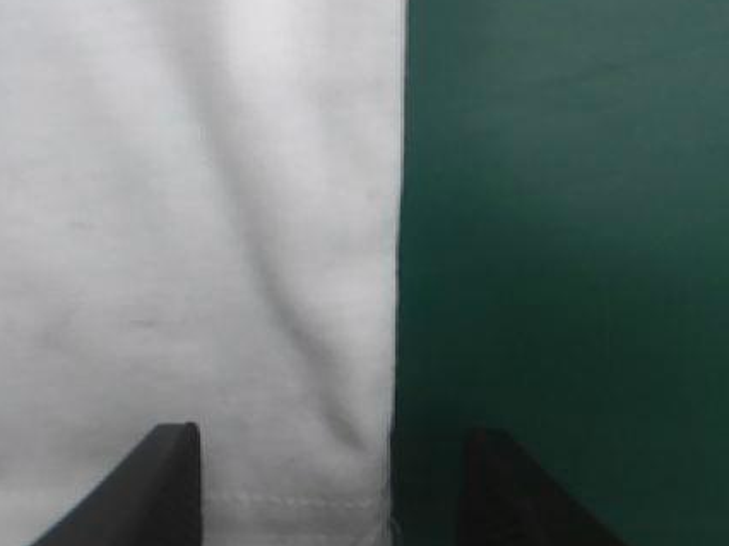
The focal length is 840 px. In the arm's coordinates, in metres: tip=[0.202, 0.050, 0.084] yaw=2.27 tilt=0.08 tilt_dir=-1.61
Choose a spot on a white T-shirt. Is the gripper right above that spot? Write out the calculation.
White T-shirt: pixel (88, 132)
Spot straight below the gripper: (332, 449)
Gap right in the picture ≈ -0.036 m
Gap up in the picture ≈ 0.049 m
Picture right, in the arm's axes = (cos(yaw), sin(yaw)) = (cos(2.27), sin(2.27)) = (-0.644, 0.765)
Picture up, in the arm's axes = (-sin(yaw), cos(yaw)) = (-0.765, -0.644)
Move = gap right × picture right + gap up × picture up = -0.036 × (-0.644, 0.765) + 0.049 × (-0.765, -0.644) = (-0.014, -0.059) m
New position = tip + move = (0.202, 0.050) + (-0.014, -0.059) = (0.188, -0.009) m
Length of the move = √((-0.014)² + (-0.059)²) = 0.061 m
Lined up (within 0.02 m)? 0.061 ≥ 0.02, so no
